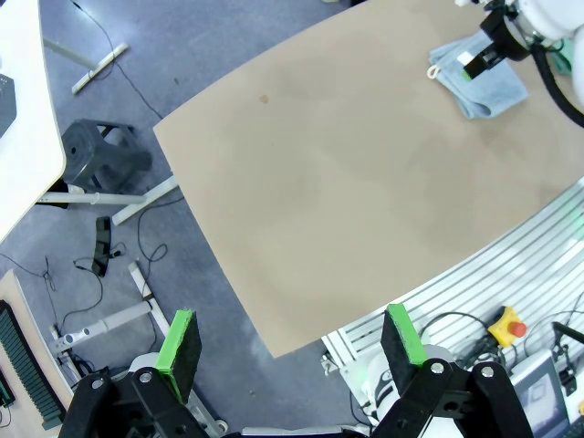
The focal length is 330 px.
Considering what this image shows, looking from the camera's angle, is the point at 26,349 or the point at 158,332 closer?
the point at 26,349

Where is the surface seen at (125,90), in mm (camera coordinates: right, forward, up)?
(-1000, 1710, 805)

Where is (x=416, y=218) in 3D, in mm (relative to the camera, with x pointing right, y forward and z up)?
(248, 626, 12)

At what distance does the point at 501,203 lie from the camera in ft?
1.948

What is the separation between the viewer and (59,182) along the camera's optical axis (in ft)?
5.100

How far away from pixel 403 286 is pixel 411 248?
0.077 metres

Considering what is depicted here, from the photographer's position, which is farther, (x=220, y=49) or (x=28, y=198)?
(x=220, y=49)

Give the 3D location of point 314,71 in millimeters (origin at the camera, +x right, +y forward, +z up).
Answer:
(49, 651, 324)

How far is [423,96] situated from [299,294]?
48.6 cm

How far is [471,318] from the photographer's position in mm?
737

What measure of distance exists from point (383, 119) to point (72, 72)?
2252mm

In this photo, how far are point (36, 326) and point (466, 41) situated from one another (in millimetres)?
1485

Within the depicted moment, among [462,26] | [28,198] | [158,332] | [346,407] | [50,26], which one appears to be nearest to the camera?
[462,26]

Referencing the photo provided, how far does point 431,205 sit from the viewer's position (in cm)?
62.0

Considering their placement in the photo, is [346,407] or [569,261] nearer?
[569,261]

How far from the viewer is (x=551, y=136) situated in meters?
0.566

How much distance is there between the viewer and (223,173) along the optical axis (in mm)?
687

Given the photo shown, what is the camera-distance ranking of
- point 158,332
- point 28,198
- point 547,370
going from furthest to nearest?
point 158,332
point 28,198
point 547,370

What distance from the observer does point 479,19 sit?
1.914ft

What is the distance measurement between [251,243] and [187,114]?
32.7cm

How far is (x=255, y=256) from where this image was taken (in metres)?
0.680

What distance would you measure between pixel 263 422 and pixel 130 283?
43.46 inches

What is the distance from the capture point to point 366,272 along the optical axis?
0.644 meters
